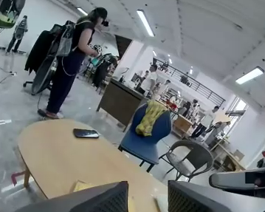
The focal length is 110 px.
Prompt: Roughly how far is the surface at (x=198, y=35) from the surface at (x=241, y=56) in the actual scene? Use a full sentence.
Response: The segment joining the surface at (x=198, y=35) and the surface at (x=241, y=56) has a length of 119 cm.

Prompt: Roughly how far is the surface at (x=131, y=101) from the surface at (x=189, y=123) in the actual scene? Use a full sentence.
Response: The segment joining the surface at (x=131, y=101) and the surface at (x=189, y=123) has a length of 257 cm.

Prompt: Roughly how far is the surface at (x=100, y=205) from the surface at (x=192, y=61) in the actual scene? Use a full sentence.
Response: The segment joining the surface at (x=100, y=205) and the surface at (x=192, y=61) has a length of 456 cm.

